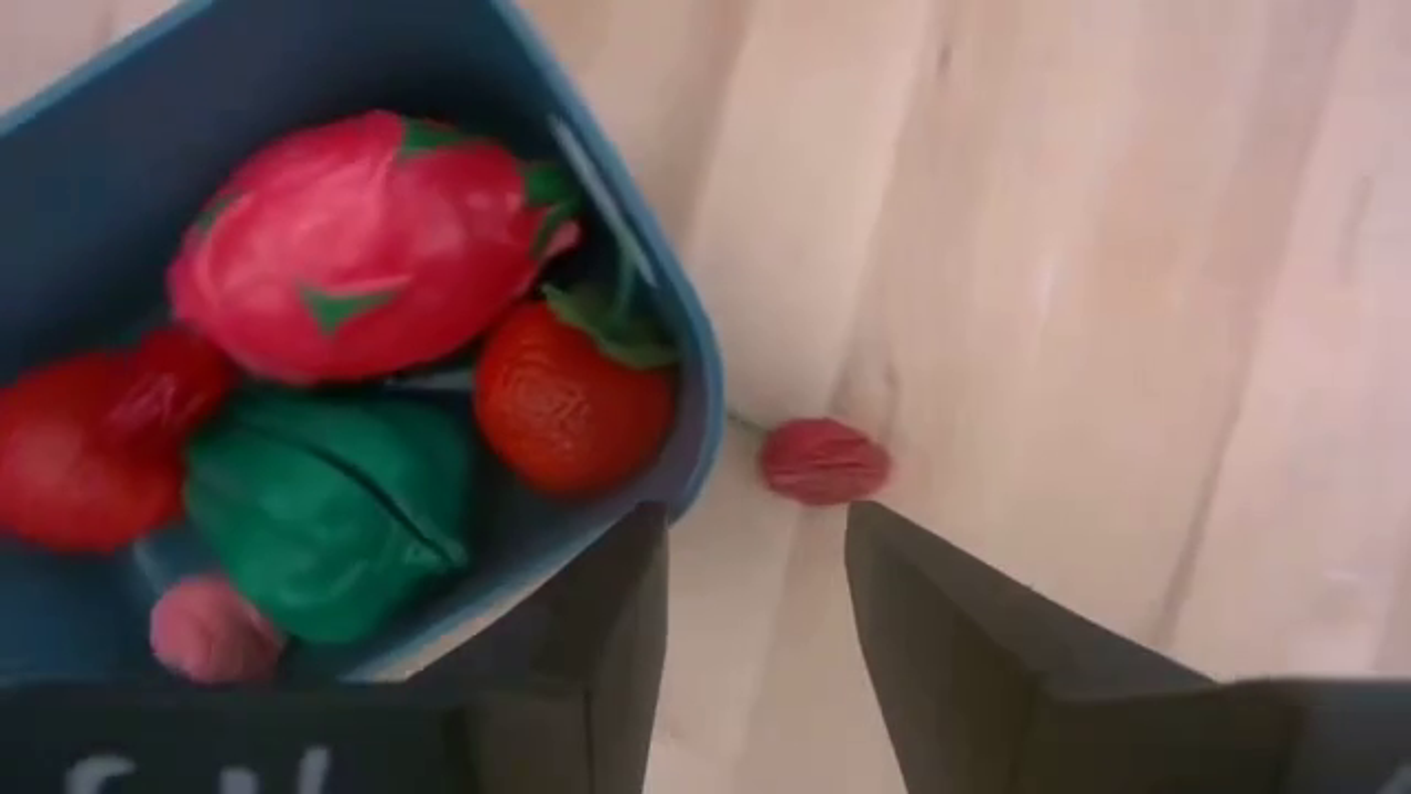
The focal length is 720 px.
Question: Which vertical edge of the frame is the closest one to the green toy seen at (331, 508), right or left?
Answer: Left.

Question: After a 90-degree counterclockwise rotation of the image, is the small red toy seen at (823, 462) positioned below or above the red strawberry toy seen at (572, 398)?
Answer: Above.

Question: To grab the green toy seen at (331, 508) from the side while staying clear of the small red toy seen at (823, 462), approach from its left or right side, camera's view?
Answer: Left.

